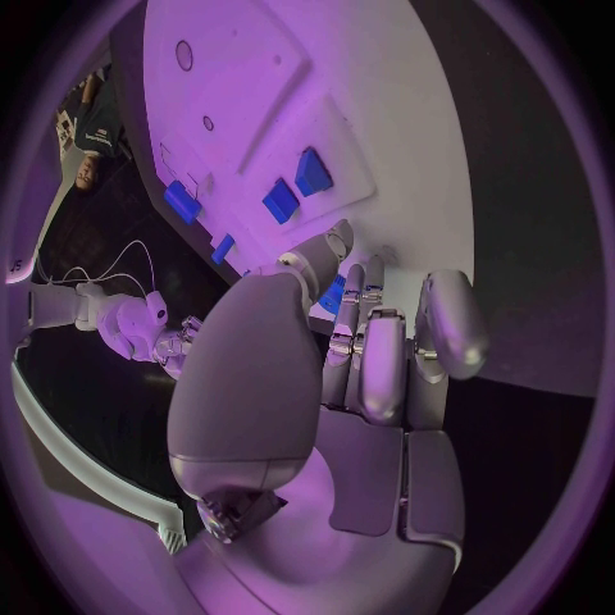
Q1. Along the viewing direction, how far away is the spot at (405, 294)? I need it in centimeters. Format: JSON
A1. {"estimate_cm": 14.7}

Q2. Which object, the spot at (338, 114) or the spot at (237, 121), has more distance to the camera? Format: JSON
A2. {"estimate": "spot at (237, 121)"}

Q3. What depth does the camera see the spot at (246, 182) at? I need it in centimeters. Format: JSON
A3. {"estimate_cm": 14.6}

